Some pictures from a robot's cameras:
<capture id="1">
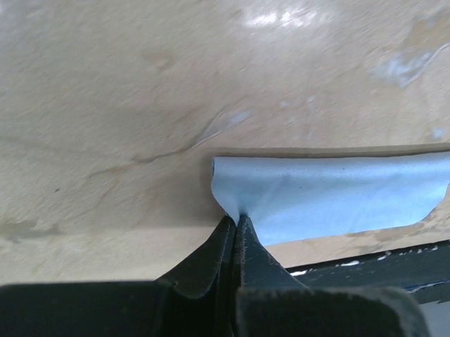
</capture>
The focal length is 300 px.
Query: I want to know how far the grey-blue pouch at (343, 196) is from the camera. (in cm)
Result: 14.9 centimetres.
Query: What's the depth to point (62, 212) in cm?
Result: 12.7 centimetres.
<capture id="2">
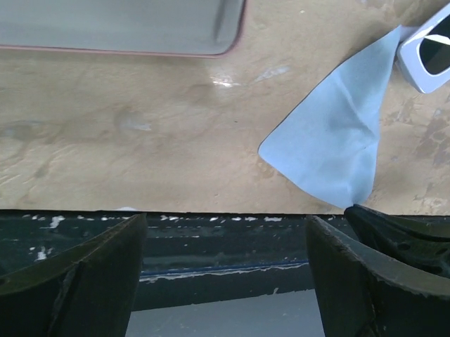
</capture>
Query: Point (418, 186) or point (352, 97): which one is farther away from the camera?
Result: Point (418, 186).
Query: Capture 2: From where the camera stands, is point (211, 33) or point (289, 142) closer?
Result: Point (211, 33).
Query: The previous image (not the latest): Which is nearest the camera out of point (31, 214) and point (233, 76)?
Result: Point (233, 76).
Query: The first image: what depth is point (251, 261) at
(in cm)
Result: 8.6 centimetres.
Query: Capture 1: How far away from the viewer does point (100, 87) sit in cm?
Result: 9.4 centimetres.
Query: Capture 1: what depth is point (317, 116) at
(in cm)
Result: 11.4 centimetres.
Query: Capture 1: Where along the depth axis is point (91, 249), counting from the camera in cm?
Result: 14.7 centimetres.
